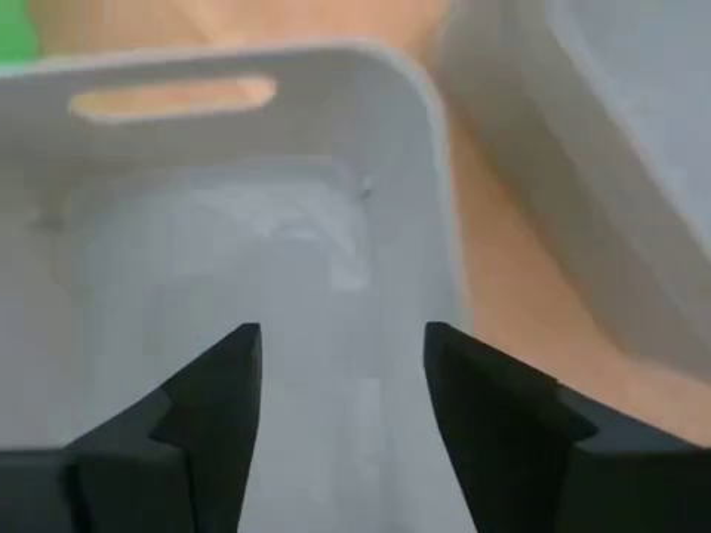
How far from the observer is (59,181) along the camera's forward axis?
0.558 ft

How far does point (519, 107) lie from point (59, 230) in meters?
0.172

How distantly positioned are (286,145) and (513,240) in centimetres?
9.6

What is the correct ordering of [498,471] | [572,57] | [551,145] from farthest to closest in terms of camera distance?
[551,145]
[572,57]
[498,471]

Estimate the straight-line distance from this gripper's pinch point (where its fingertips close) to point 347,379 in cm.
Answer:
8.3

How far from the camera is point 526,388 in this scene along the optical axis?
7.5 cm

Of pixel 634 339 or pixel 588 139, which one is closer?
pixel 588 139

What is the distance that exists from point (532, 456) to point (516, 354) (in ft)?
0.441

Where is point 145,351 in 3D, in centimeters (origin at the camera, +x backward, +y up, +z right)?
(-17.7, -3.3, -8.0)

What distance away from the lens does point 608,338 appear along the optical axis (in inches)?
8.02

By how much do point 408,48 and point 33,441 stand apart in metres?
0.201

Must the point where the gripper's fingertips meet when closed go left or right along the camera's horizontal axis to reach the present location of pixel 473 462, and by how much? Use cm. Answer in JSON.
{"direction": "right", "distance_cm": 2.1}

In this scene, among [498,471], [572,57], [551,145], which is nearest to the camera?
[498,471]

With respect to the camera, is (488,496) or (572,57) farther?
(572,57)

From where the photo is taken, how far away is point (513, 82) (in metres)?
0.159

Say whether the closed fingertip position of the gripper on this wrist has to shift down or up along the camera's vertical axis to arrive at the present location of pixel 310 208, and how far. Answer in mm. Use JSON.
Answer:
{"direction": "up", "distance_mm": 42}

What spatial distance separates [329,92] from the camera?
0.146 metres

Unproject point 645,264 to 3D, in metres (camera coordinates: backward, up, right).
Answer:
(-0.165, 0.001, 0.093)

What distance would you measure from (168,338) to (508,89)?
149 mm

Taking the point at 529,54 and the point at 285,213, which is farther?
the point at 285,213

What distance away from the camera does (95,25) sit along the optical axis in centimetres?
17.5

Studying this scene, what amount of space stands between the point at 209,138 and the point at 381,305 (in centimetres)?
8.9

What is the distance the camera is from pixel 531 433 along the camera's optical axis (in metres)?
0.069

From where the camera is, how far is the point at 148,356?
17.7 cm

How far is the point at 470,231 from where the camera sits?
195 mm

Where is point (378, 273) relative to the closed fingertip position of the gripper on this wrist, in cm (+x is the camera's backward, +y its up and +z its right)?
(-7.8, 1.6, 0.9)

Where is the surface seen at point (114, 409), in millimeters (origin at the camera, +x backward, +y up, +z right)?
(-175, -55, -92)
